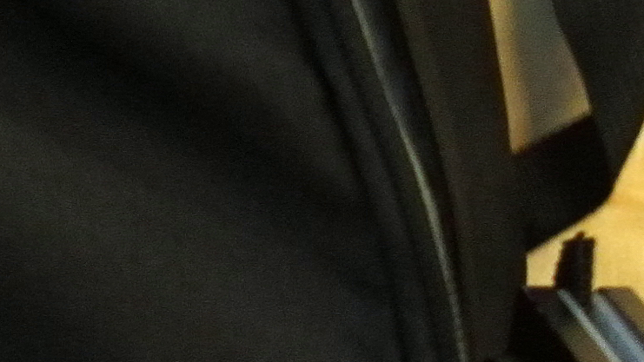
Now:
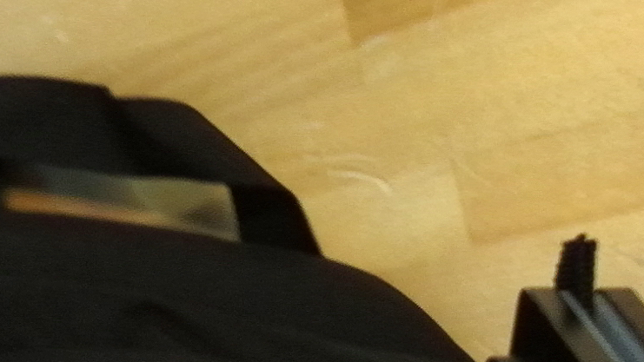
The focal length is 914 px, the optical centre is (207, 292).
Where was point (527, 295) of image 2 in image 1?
on the gripper
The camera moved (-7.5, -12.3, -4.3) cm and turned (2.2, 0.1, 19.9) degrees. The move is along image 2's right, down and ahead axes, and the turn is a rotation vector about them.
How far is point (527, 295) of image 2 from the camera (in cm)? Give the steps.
In image 1: it moves with the camera, so can't triangulate
Depth by eye ≈ 15.4 cm
